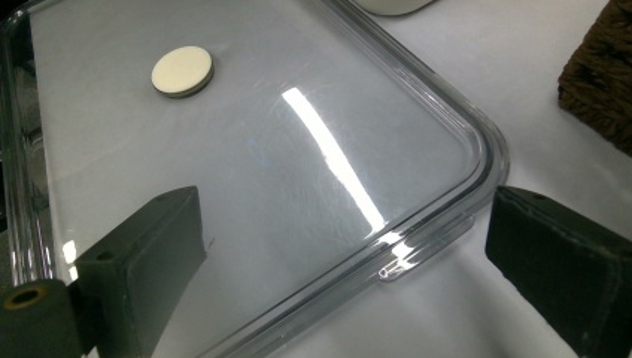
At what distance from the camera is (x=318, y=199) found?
0.135 metres

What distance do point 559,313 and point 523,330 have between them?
41mm

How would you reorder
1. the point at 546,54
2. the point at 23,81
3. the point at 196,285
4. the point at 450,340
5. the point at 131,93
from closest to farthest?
the point at 450,340 → the point at 196,285 → the point at 546,54 → the point at 131,93 → the point at 23,81

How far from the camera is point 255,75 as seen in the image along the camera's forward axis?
0.575 feet

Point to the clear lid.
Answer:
(298, 185)

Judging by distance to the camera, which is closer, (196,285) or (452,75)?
(196,285)

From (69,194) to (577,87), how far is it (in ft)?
0.758

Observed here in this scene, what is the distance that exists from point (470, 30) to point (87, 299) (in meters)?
0.193

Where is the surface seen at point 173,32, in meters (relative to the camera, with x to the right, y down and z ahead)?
(-0.090, -0.093, 0.205)

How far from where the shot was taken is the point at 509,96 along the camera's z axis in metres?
0.146

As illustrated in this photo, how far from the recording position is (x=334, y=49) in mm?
176

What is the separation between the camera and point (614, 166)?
12.4cm

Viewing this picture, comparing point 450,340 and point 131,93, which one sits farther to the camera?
point 131,93

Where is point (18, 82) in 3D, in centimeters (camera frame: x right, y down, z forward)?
(-18.8, -6.0, 20.4)

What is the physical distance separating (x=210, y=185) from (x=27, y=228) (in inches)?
3.47

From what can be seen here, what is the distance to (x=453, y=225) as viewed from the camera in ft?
0.397

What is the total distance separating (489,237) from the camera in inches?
3.39

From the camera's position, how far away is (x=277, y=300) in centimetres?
11.8
